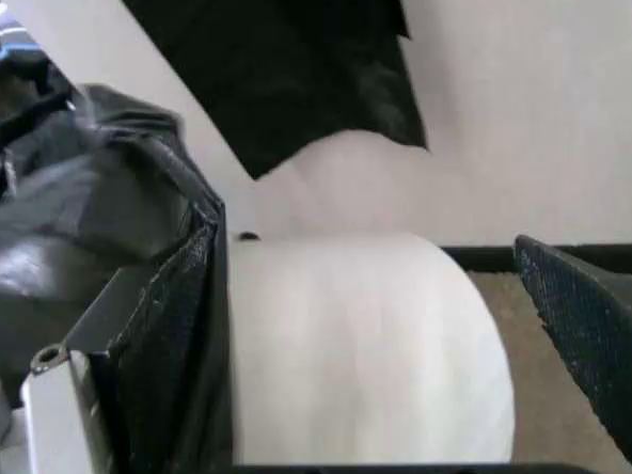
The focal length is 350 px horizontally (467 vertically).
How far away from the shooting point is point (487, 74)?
0.397m

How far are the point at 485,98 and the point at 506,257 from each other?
0.848 feet

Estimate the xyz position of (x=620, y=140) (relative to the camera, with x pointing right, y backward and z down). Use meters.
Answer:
(0.353, -0.391, -0.084)

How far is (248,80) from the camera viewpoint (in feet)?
1.497

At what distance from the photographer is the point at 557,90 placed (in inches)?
14.94

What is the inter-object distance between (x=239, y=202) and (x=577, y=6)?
0.643 meters

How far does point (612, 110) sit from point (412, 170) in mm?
245

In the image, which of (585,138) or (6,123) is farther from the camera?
(6,123)

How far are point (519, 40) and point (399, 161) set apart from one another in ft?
0.686

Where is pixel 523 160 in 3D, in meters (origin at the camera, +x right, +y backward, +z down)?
(0.278, -0.456, -0.077)

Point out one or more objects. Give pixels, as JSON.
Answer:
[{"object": "bag", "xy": [79, 220]}]

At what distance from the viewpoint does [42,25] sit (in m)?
0.623

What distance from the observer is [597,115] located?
382 mm

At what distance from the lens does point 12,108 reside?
953 millimetres

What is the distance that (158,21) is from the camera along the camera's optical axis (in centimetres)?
39.1

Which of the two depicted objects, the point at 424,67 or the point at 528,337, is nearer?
the point at 424,67

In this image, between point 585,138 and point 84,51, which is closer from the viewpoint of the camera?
point 585,138

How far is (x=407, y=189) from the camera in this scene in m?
0.573
